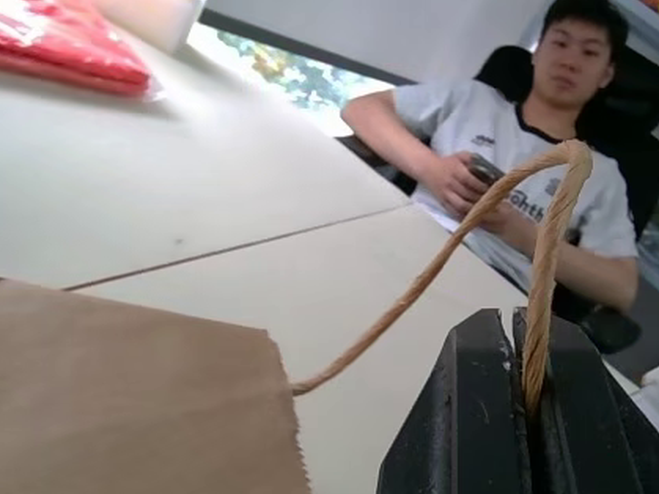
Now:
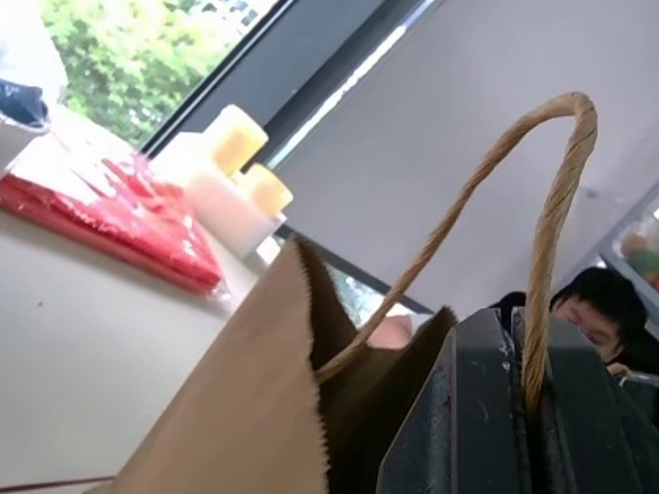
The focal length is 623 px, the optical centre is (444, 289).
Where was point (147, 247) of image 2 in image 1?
[50, 54]
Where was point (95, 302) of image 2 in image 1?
[13, 125]
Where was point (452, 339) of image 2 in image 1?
on the gripper
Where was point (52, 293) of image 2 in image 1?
out of view
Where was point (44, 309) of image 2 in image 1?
out of view
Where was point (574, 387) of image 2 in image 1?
on the gripper
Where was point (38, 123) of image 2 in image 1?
out of view
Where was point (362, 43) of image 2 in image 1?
out of view
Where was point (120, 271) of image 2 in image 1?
[32, 88]
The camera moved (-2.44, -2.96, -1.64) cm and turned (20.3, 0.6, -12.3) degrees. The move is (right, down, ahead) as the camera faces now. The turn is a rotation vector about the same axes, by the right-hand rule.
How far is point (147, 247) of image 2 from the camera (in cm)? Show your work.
Match in image 1: (50, 54)
Lens distortion: too large to triangulate
Estimated depth ≈ 50.0 cm
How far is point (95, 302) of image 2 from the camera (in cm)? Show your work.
Match in image 1: (13, 125)
Lens distortion: too large to triangulate
Estimated depth ≈ 43.1 cm
